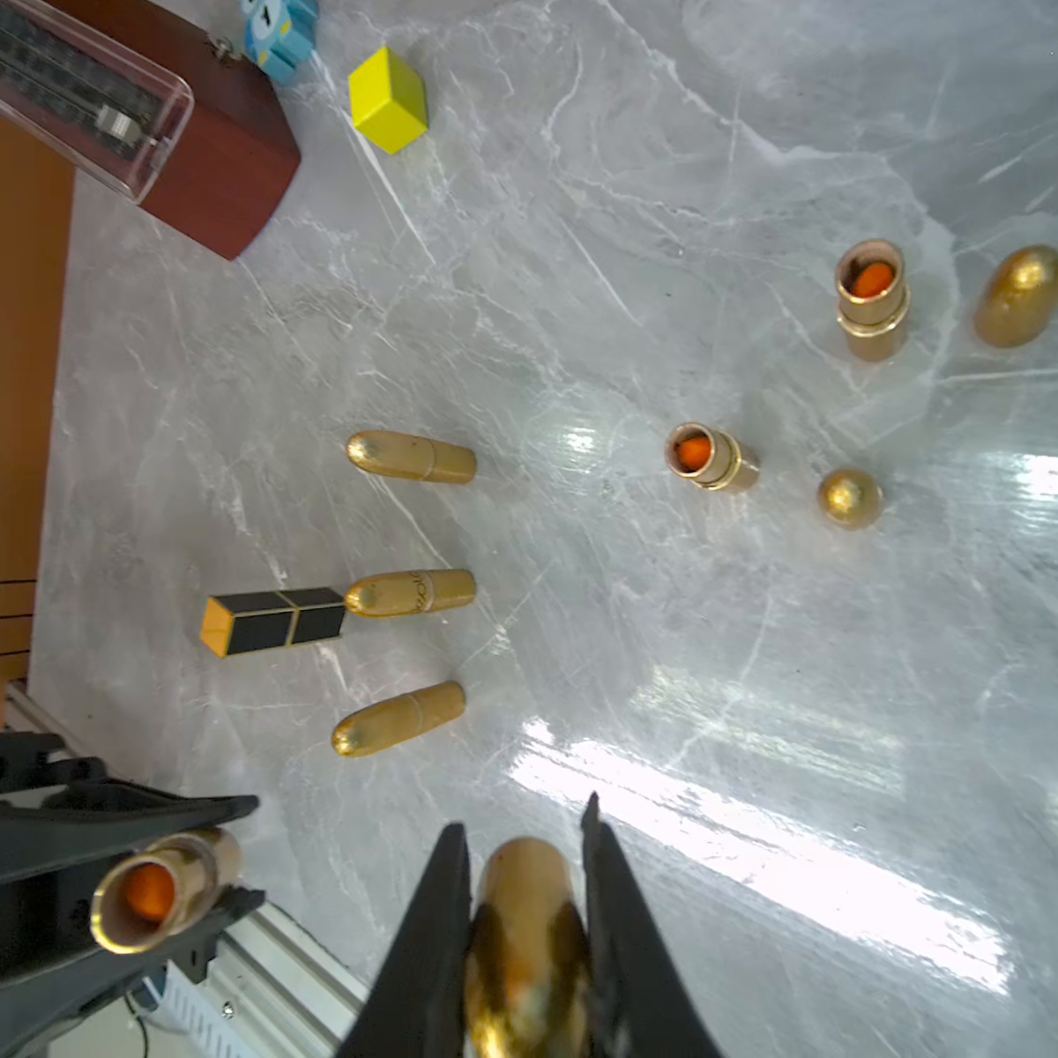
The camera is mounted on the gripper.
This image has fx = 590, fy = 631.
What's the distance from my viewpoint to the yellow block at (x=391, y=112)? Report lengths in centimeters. 31.5 centimeters
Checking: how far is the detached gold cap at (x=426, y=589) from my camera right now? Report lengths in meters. 0.270 meters
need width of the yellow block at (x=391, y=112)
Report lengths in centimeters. 4.4 centimeters
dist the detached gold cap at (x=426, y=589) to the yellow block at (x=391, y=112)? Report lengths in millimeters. 237 millimeters
